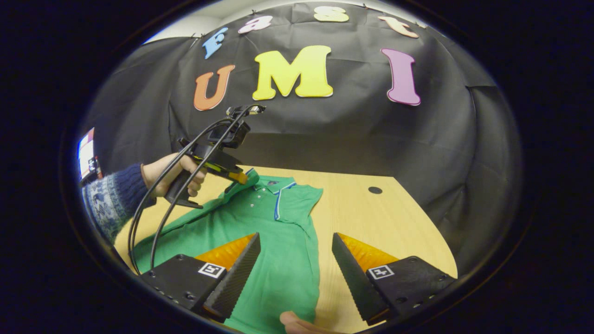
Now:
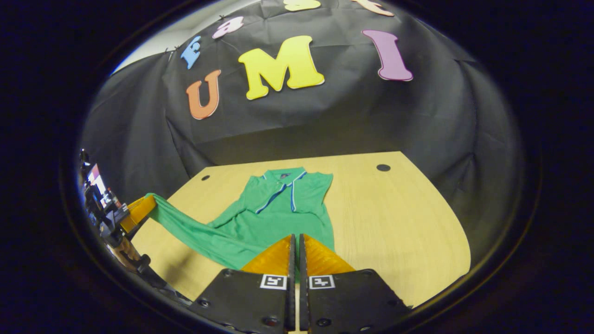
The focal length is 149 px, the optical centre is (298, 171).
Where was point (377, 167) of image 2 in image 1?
[369, 189]
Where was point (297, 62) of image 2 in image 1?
[310, 71]
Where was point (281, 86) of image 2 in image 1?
[289, 92]
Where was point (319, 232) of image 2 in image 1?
[302, 244]
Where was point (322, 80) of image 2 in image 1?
[330, 93]
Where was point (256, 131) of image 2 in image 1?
[253, 132]
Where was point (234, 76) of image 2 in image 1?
[246, 73]
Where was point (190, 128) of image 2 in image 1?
[188, 117]
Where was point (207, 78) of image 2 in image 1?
[220, 70]
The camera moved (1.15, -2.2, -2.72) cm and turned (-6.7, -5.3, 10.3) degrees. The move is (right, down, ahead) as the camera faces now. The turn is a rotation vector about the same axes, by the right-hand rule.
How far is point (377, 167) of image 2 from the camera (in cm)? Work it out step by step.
Same point in image 1: (369, 189)
Lens distortion: too large to triangulate
Depth ≈ 50.7 cm
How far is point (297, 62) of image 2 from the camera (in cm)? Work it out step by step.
Same point in image 1: (310, 71)
Lens distortion: too large to triangulate
Depth ≈ 44.3 cm
